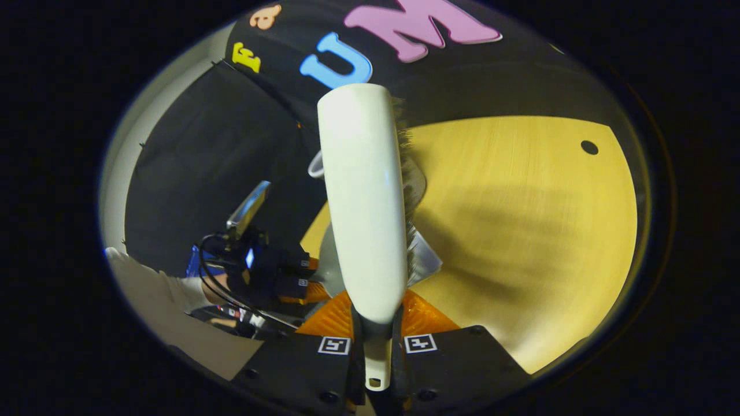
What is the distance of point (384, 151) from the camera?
7.2 centimetres

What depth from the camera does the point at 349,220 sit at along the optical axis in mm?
81

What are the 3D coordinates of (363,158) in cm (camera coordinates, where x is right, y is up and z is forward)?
(-0.1, 3.1, 7.2)

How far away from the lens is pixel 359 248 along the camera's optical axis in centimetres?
8.3

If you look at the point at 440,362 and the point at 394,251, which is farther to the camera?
the point at 394,251

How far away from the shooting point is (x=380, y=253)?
0.083 m

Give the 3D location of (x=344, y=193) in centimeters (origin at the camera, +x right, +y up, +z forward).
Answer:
(-0.9, 1.6, 7.8)

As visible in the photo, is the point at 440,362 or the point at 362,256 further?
the point at 362,256

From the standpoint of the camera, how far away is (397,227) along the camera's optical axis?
81 mm

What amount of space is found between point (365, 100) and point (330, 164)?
0.037 m

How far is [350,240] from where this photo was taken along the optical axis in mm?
84

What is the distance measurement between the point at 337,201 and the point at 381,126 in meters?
0.041

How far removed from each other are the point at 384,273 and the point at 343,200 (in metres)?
0.042

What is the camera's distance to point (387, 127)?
2.77 inches

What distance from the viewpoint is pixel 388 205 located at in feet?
0.255

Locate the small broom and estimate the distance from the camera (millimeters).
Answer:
(361,202), 77 millimeters

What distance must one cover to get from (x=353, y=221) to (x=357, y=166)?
0.084 feet
